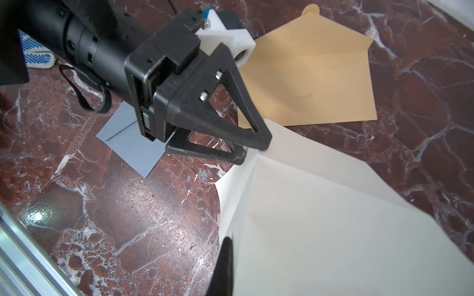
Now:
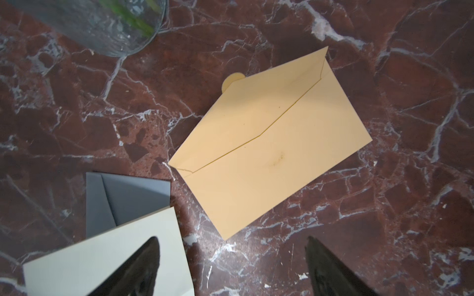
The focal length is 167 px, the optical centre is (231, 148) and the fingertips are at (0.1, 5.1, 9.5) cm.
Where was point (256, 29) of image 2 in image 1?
[331, 13]
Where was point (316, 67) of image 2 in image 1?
[359, 52]
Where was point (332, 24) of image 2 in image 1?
[380, 35]
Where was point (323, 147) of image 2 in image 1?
[341, 105]
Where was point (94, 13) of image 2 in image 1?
out of view
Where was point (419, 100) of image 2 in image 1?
[420, 112]
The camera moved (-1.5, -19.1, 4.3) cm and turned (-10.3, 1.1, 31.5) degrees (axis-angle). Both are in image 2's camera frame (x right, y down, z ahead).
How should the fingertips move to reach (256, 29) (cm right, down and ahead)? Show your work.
Match in image 1: (331, 13)
Lens distortion: small
With the camera's turn undone = (331, 13) rotated by (10.3, -1.1, -31.5) degrees = (236, -86)
Shift in y = -86 - 29 = -115 px
Pixels from centre = -86 - 148 = -234 px
Depth = (focal length * move down - pixels from centre * move ahead) / shift = (167 * (-19.1) - (-234) * 4.3) / (-115) = (-3189.7 - (-1006.2)) / (-115) = -2183.5 / (-115) = 19.0 cm
Right of the camera ≈ 2.9 cm
Down from the camera ≈ -12.7 cm
From the fingertips = (right, down, depth) - fingertips = (2.9, -12.7, 19.0) - (0.1, 5.1, 9.5) = (2.8, -17.8, 9.5) cm
If I closed now, would that point be between the fingertips? no
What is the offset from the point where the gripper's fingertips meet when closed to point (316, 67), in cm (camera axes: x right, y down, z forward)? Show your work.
Match in image 1: (359, 52)
Lens distortion: small
With the camera's turn undone = (359, 52) rotated by (10.3, -1.1, -31.5) degrees = (287, -55)
Shift in y = -55 - 67 = -122 px
Pixels from centre = -55 - 148 = -203 px
Depth = (focal length * move down - pixels from centre * move ahead) / shift = (167 * (-19.1) - (-203) * 4.3) / (-122) = (-3189.7 - (-872.9)) / (-122) = -2316.8 / (-122) = 19.0 cm
Right of the camera ≈ 9.7 cm
Down from the camera ≈ -8.7 cm
From the fingertips = (right, down, depth) - fingertips = (9.7, -8.7, 19.0) - (0.1, 5.1, 9.5) = (9.6, -13.8, 9.5) cm
If I closed now, would that point be between the fingertips? no
